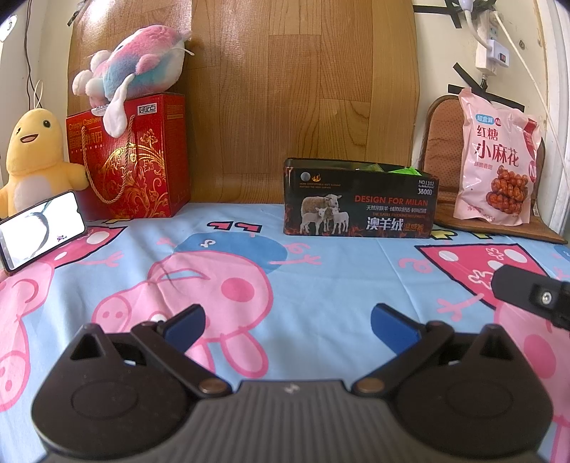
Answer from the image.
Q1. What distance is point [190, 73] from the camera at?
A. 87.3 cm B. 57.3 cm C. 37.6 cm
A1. C

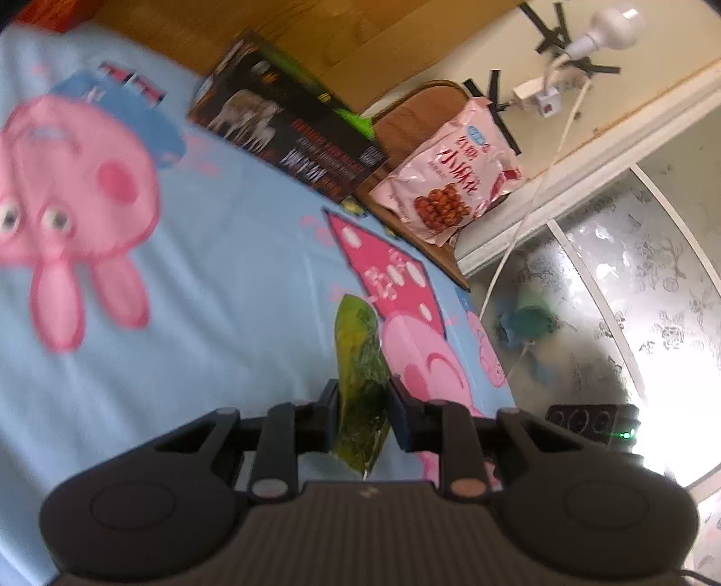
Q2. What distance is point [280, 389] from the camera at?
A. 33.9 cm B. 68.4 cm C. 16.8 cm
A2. C

